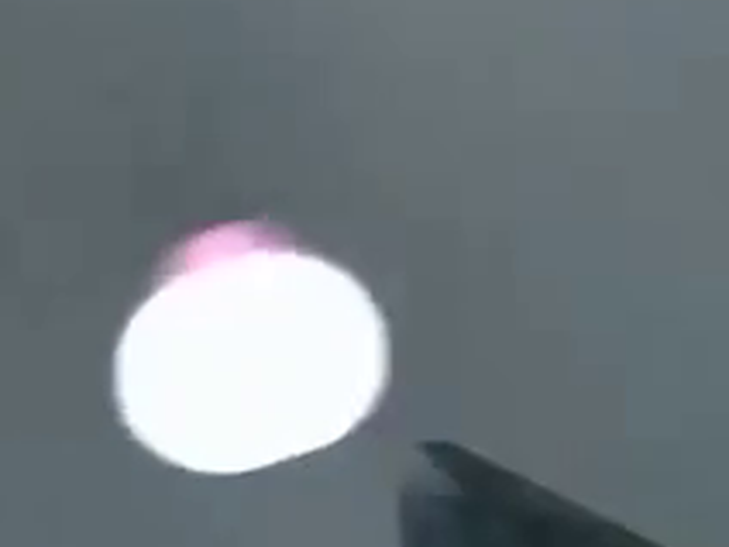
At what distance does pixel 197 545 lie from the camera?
0.686ft

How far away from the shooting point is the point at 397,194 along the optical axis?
0.203 m

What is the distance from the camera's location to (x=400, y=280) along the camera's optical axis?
0.677 feet

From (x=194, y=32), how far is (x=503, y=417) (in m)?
0.089

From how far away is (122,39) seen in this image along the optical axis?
0.191 meters

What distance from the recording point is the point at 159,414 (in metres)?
0.144

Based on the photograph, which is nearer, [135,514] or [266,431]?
[266,431]

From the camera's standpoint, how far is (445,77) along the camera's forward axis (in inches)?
7.92

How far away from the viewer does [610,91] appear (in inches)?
8.11

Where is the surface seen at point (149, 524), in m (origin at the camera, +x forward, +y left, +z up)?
(0.207, 0.041, -0.048)

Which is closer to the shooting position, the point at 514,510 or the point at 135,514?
the point at 514,510

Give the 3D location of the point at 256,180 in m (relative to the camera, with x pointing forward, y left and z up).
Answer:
(0.199, 0.020, 0.016)

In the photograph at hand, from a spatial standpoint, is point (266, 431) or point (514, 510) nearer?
point (514, 510)

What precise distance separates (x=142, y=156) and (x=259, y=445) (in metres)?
0.070

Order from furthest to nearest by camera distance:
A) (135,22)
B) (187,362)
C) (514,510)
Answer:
1. (135,22)
2. (187,362)
3. (514,510)

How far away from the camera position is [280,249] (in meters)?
0.146

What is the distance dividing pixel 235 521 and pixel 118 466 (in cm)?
2.4

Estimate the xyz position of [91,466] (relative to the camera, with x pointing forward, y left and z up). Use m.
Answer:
(0.203, 0.051, -0.036)

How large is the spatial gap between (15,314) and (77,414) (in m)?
0.022

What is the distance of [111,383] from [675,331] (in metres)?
0.100

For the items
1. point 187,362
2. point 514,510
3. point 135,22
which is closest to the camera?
point 514,510

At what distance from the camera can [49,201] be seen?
19.4cm
